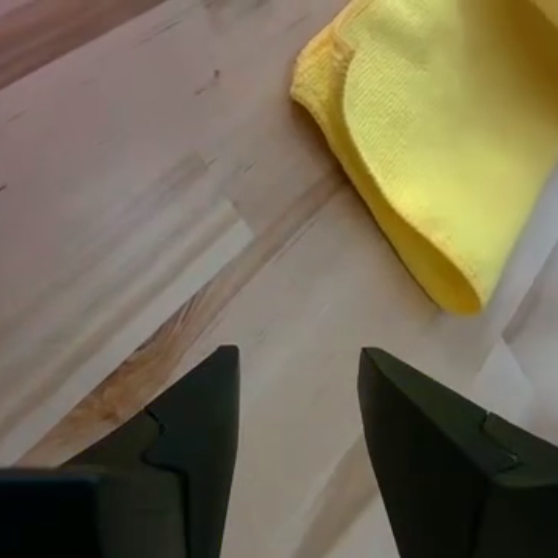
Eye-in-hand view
How much more must the gripper move forward for its fingers to be level with the yellow towel at 440,80? Tell me briefly.
=> Roughly 0.17 m.
how to center the jaws on the yellow towel at 440,80? left or right, up or down, how much
Answer in a sentence.
=> The move is 0.08 m to the right and 0.07 m up.
